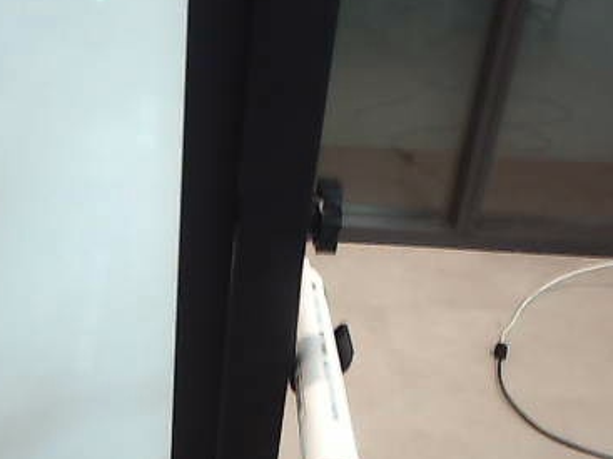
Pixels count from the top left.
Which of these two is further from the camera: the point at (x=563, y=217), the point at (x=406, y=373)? The point at (x=563, y=217).
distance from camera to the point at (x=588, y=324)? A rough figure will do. Around 187 centimetres.
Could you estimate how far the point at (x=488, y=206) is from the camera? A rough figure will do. Around 209 centimetres.
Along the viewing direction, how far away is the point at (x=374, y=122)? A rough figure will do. Around 195 centimetres.
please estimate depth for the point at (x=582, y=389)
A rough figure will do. Around 164 centimetres.
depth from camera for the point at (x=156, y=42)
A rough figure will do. Around 20 centimetres.
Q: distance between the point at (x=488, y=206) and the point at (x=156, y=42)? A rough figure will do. Around 196 centimetres.
